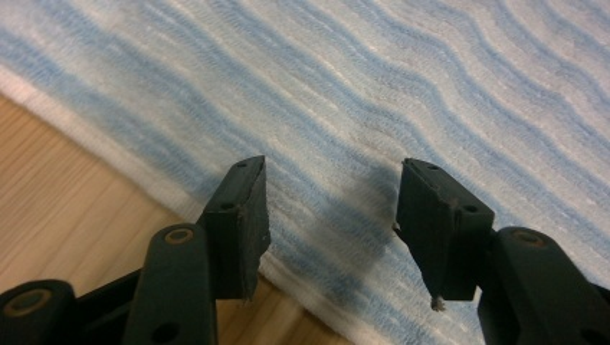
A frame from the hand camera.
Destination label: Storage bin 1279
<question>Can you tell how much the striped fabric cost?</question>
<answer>No, the photo can't show its price.</answer>
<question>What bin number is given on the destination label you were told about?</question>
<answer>The destination label gives bin number 1279.</answer>
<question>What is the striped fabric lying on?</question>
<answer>The striped fabric is lying on a wooden surface.</answer>
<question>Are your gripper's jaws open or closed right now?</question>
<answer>They are open.</answer>
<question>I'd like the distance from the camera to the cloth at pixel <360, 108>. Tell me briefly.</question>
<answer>Close to 13.6cm.</answer>
